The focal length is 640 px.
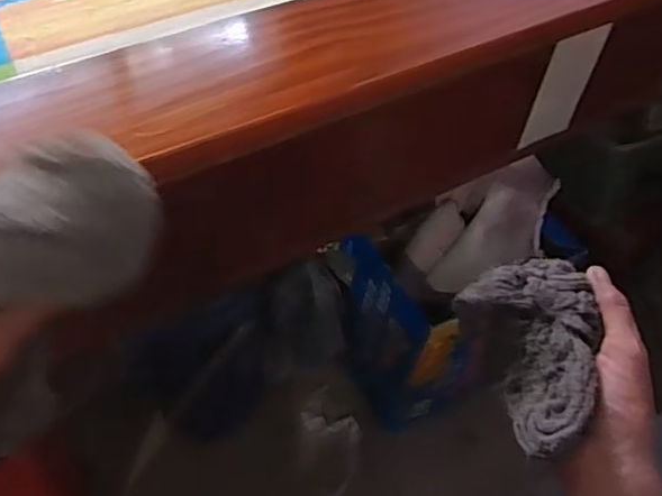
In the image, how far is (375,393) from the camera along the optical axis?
3.138ft

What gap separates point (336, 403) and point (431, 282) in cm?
25.3

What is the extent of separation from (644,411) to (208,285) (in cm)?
53.6

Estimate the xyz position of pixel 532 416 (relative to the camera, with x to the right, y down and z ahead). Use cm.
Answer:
(12.4, 10.4, 42.9)

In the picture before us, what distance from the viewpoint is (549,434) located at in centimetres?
40.1

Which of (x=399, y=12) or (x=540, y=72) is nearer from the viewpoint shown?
(x=399, y=12)

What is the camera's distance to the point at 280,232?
795 mm

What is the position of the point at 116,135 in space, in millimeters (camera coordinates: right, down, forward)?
(-151, -79, 429)

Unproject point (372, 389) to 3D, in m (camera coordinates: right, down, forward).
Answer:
(0.055, 0.199, 0.954)

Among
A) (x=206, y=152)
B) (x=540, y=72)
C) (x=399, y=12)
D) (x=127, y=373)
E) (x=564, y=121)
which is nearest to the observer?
(x=206, y=152)

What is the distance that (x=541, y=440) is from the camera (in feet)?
1.315

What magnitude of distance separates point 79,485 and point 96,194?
65.9cm

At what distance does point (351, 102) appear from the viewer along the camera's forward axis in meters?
0.482

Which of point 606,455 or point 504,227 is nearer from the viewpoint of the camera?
point 606,455

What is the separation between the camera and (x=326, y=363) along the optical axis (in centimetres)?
95.9

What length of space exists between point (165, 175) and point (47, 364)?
421 mm

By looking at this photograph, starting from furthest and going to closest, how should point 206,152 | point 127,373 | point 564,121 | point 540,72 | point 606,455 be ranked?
point 127,373
point 564,121
point 540,72
point 206,152
point 606,455

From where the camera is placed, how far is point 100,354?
78.6 cm

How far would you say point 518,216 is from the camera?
0.790 meters

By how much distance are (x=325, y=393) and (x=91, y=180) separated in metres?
0.738

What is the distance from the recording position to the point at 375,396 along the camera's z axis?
95.8 cm

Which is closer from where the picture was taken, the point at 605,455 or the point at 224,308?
the point at 605,455

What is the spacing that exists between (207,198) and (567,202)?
21.40 inches
